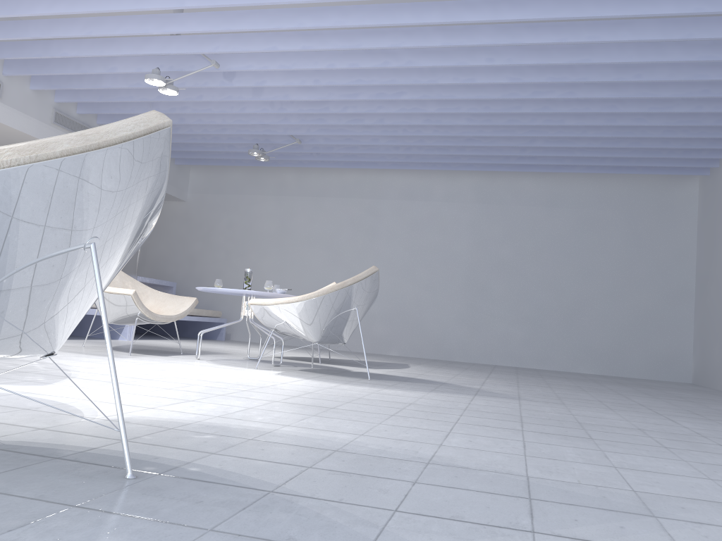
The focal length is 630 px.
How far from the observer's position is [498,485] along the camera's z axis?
1.45m

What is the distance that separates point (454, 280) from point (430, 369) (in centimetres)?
266

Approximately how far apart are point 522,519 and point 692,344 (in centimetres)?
740

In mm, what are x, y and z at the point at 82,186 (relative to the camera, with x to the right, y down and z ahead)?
(-534, -162, 1201)

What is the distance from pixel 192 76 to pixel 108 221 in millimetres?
4994

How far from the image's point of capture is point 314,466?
1.49 meters

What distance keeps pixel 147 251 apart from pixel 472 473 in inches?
343

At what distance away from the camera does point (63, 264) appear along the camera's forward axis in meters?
1.28

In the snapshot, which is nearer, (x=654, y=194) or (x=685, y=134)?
(x=685, y=134)

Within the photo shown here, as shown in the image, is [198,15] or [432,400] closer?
[432,400]

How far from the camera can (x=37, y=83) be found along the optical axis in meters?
6.30

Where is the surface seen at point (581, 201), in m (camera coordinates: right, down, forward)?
(2.84, -0.90, 8.07)

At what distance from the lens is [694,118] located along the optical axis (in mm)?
5791

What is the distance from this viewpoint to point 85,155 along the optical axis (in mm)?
1165

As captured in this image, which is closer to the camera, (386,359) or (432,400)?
(432,400)

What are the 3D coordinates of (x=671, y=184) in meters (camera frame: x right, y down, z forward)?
(3.89, -1.08, 7.83)

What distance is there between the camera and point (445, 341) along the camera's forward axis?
27.2 feet

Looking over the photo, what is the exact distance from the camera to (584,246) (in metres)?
8.00

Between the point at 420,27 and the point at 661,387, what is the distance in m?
4.18

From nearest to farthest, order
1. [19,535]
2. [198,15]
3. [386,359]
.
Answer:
[19,535] → [198,15] → [386,359]

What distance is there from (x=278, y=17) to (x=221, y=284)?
2061 mm

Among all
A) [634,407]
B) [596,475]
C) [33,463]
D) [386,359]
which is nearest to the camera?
[33,463]

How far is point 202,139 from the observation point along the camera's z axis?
306 inches
